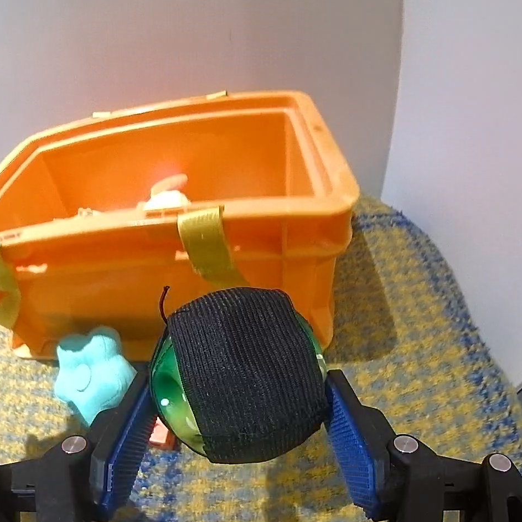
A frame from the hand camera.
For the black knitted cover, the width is 4 centimetres.
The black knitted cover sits 10 centimetres from the camera.
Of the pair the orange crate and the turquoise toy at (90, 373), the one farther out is the orange crate.
